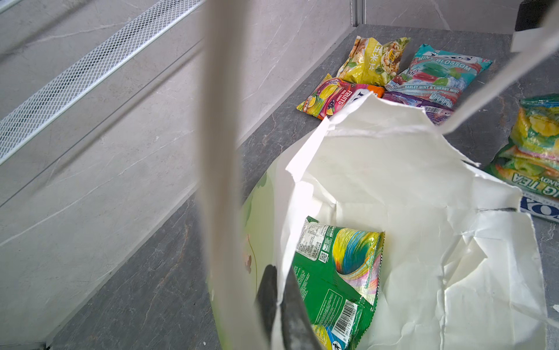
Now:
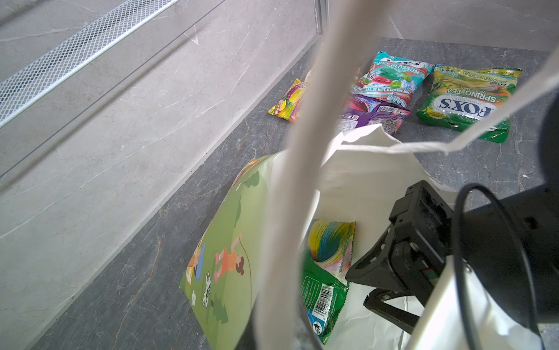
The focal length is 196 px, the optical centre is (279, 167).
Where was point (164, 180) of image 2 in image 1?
[193, 172]
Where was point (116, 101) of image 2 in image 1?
[153, 94]
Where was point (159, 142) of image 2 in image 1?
[190, 135]
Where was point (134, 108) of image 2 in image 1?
[169, 101]
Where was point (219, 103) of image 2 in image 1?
[248, 98]
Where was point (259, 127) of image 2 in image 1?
[286, 123]
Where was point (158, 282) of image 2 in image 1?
[184, 268]
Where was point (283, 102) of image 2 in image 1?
[312, 99]
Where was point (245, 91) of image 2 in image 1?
[273, 86]
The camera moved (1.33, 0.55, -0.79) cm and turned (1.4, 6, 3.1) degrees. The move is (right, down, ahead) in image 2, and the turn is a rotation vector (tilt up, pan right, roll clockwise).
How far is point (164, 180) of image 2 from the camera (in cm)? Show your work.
Match in image 1: (193, 172)
Lens distortion: small
With the camera's turn undone = (193, 172) rotated by (-1.4, -6, -3.1) degrees = (168, 183)
Shift in x = 168 − 164 = 4 px, too small to triangulate
Depth ≈ 47.9 cm
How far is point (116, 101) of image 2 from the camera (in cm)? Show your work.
Match in image 1: (153, 94)
Lens distortion: small
With the camera's turn undone = (153, 94) rotated by (-1.4, -6, -3.1) degrees = (119, 102)
Shift in x = 119 − 116 = 3 px, too small to triangulate
Depth ≈ 36.3 cm
